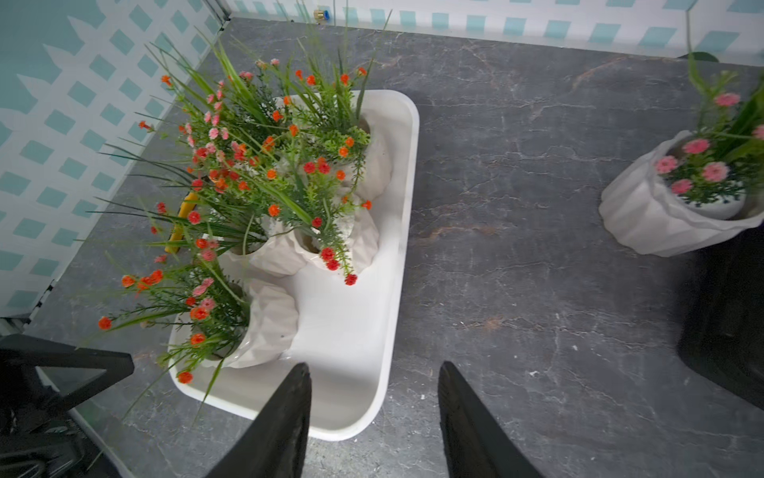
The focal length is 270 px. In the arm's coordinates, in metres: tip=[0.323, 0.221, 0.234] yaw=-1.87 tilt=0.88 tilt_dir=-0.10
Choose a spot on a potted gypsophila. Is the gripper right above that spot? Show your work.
Potted gypsophila: at (683, 200)
Where the gripper would land: (422, 364)
Offset right in the image ≈ 0.221 m
Offset up in the image ≈ 0.118 m
Image right, in the arm's axes = (cos(yaw), sin(yaw)) = (cos(-1.87), sin(-1.87)) = (-0.295, -0.956)
Image up, in the arm's axes = (-sin(yaw), cos(yaw)) = (0.956, -0.295)
Move = offset right × image right + offset up × image up = 0.221 × (-0.295, -0.956) + 0.118 × (0.956, -0.295) = (0.048, -0.246) m
New position = tip + move = (0.323, 0.221) + (0.048, -0.246) = (0.371, -0.025) m
Length of the move = √(0.048² + (-0.246)²) = 0.251 m
Lined up (within 0.02 m)? 0.251 ≥ 0.02, so no
